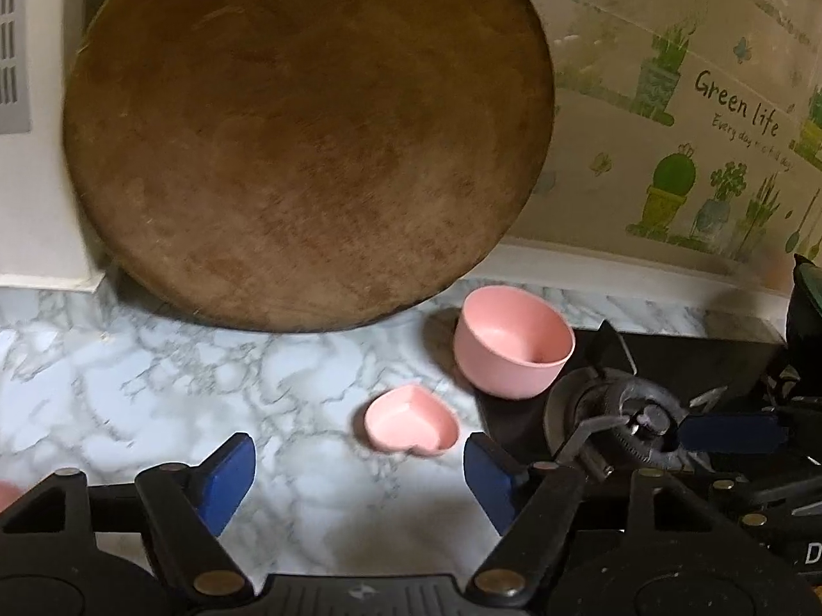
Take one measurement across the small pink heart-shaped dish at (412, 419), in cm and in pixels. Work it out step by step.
Actual span ≈ 8.0 cm
Opposite edges: (363, 414), (460, 424)
Span in pixels = sqrt((460 - 363)^2 + (424 - 414)^2) = 98 px
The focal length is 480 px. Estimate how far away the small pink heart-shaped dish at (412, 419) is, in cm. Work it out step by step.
Distance = focal length * actual span / span in pixels = 480 * 8.0 / 98 = 39.2 cm
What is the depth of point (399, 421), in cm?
39.4
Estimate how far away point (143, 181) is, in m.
0.318
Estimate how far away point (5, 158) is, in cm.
29.5
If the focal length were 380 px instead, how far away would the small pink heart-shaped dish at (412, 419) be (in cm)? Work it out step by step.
Distance = focal length * actual span / span in pixels = 380 * 8.0 / 98 = 31.0 cm
